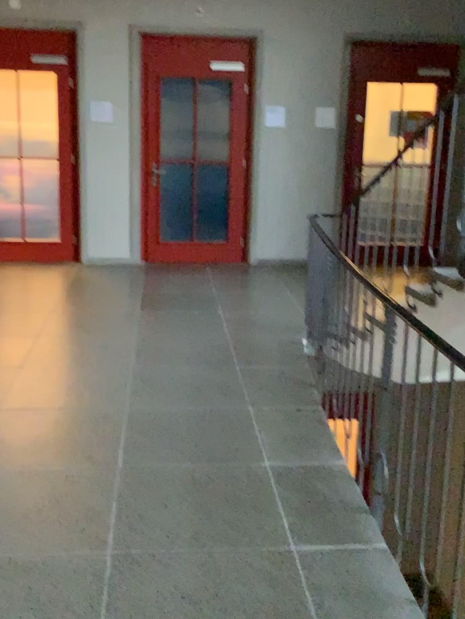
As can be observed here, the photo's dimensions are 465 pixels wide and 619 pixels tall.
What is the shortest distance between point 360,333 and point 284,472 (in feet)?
2.36

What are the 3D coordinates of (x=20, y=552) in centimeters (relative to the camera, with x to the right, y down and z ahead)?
(-76, 87, 272)

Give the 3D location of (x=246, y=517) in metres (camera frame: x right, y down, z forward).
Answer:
(0.05, 0.83, 3.00)

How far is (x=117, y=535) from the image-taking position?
285cm

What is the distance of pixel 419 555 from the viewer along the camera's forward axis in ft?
8.01

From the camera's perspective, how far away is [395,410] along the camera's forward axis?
2781 millimetres

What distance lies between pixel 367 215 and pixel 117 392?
1924 mm

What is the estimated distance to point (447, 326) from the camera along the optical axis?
3955 millimetres

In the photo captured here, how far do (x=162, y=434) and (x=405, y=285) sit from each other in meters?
1.53

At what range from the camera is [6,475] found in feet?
10.6

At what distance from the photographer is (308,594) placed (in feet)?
8.38

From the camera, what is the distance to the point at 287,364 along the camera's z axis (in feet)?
15.4

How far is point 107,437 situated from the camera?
3638 mm

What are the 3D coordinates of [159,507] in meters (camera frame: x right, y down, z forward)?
(-0.30, 0.80, 3.05)

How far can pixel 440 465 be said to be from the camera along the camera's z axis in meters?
2.35
